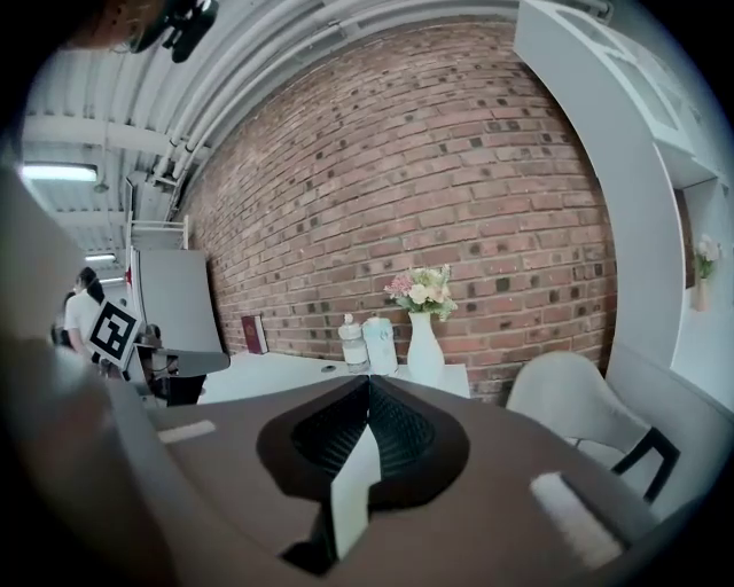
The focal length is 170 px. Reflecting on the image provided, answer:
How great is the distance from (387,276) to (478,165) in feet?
1.54

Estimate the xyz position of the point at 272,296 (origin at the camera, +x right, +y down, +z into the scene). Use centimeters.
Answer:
(-49.7, 3.0, 80.8)

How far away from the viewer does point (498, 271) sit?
442 millimetres

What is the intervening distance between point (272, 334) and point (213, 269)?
2.736 feet

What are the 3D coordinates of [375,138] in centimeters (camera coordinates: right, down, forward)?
(1.8, -56.5, 52.0)

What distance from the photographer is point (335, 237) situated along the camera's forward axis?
63.0 centimetres

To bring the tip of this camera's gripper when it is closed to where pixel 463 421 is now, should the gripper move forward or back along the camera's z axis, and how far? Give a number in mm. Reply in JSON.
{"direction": "back", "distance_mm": 50}

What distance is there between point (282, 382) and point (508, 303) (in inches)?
31.67

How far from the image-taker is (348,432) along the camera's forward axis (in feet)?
0.28

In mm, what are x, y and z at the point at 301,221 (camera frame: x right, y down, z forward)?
(-298, -294, 684)

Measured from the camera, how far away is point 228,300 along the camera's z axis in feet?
3.33

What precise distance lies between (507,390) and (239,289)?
1.43 meters

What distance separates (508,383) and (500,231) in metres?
0.50

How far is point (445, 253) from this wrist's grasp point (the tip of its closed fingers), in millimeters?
483

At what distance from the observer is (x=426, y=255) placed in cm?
51.9

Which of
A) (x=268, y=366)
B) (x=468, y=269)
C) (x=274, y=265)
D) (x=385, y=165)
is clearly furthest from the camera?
(x=274, y=265)

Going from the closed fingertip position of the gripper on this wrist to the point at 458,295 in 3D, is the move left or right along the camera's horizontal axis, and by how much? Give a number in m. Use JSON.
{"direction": "right", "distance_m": 0.273}

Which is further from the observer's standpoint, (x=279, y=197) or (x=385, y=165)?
(x=279, y=197)

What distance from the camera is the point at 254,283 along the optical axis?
86.1 cm

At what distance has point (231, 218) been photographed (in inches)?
35.88

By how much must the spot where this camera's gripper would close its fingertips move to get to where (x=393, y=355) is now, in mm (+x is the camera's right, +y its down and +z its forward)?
(74, 136, 373)

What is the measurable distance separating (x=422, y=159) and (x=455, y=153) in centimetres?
11.1

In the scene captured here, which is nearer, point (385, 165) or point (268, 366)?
point (385, 165)

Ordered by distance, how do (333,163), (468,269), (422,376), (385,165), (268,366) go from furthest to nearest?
1. (268,366)
2. (333,163)
3. (385,165)
4. (468,269)
5. (422,376)

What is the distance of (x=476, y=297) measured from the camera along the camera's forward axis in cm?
47.5

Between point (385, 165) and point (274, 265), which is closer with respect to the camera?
point (385, 165)

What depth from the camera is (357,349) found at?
527mm
